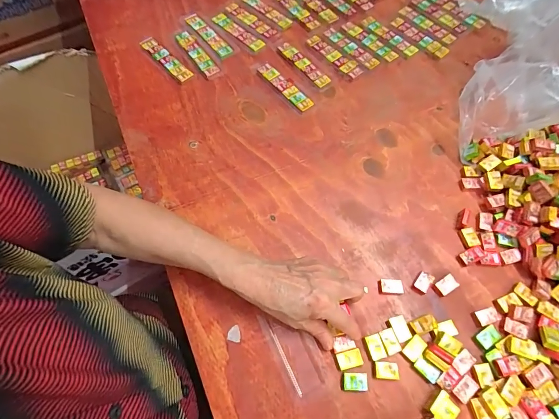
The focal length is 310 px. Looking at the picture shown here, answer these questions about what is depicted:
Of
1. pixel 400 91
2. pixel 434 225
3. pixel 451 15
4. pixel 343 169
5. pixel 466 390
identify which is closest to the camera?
pixel 466 390

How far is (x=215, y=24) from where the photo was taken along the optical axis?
579mm

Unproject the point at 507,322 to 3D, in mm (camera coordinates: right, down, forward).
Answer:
(261, 129, 352)

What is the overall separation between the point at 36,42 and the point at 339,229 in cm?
135.5

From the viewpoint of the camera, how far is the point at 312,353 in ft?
1.155

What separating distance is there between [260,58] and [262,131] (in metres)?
0.152

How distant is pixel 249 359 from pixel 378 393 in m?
0.142

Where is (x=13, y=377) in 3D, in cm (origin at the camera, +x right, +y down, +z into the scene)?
(-16.1, 10.2, 19.4)

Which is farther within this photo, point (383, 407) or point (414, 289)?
point (414, 289)

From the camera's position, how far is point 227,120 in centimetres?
49.4

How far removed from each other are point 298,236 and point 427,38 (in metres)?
0.447

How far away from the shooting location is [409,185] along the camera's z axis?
17.21 inches

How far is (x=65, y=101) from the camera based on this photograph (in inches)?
28.45

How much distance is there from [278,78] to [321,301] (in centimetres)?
37.4

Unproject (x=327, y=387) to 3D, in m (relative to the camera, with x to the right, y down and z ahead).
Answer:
(0.052, 0.190, 0.334)

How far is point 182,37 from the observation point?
1.836ft

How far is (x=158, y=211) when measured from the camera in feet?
1.135

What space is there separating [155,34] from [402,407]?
68.2 cm

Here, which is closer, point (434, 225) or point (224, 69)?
point (434, 225)

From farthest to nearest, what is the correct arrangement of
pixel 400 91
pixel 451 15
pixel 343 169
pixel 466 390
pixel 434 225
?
pixel 451 15 → pixel 400 91 → pixel 343 169 → pixel 434 225 → pixel 466 390

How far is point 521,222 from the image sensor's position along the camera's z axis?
38.9 centimetres

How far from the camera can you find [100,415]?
248mm

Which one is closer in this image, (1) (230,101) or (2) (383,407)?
(2) (383,407)
